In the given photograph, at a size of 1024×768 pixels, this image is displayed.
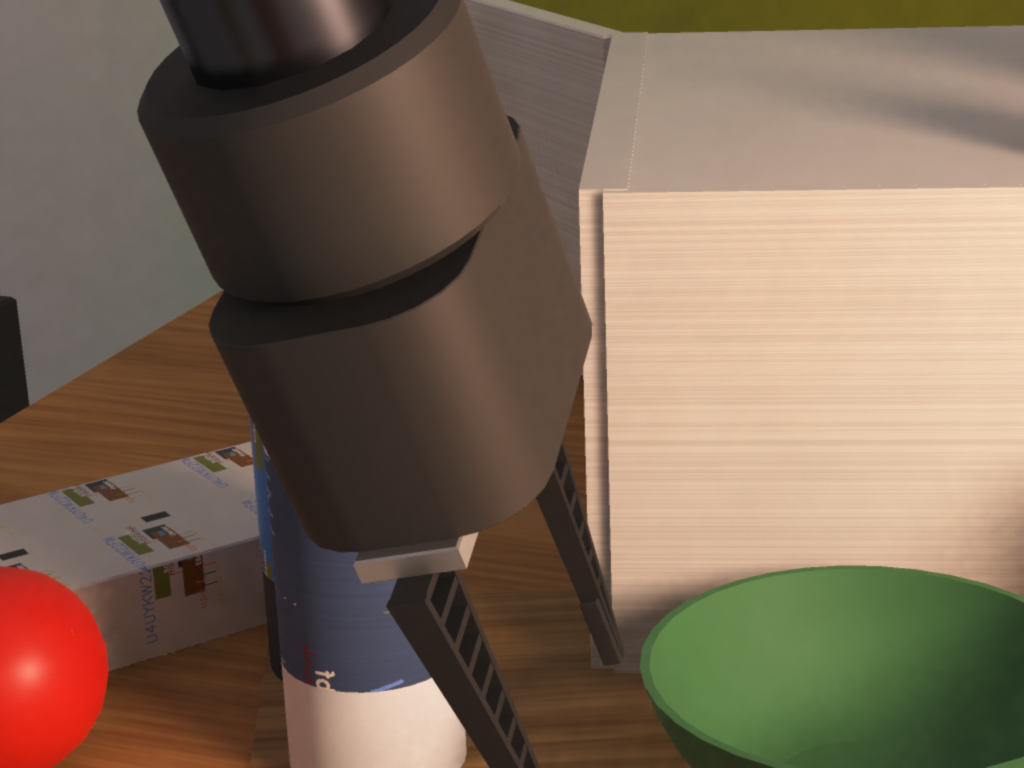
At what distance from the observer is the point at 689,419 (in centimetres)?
71.2

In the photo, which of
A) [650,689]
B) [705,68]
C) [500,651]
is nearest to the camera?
[650,689]

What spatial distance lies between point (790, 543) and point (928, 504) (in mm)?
50

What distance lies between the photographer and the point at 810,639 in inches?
27.89

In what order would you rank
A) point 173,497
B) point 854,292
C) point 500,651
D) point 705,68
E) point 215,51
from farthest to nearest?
point 705,68 → point 173,497 → point 500,651 → point 854,292 → point 215,51

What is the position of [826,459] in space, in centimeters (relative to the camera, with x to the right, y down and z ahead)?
(10.9, 2.6, 71.3)

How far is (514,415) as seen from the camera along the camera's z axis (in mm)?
414

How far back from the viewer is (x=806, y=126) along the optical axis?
2.525 feet

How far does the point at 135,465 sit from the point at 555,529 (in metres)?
0.481

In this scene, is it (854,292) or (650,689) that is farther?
(854,292)

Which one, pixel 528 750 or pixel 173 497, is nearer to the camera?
pixel 528 750

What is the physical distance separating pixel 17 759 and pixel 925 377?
327 mm

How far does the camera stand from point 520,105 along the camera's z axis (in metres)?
1.050

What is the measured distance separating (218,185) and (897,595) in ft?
1.254

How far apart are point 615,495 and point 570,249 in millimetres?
324

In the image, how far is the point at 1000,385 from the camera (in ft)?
2.292

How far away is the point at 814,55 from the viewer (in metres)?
0.899

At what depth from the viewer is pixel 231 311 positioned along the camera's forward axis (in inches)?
16.43

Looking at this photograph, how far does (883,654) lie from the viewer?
0.706 m

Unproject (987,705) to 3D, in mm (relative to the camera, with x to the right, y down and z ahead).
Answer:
(158, 107, 681)

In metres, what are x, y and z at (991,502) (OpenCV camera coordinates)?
(0.166, 0.041, 0.713)

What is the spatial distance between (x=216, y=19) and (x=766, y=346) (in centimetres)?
34.9

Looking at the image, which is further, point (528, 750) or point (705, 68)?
point (705, 68)
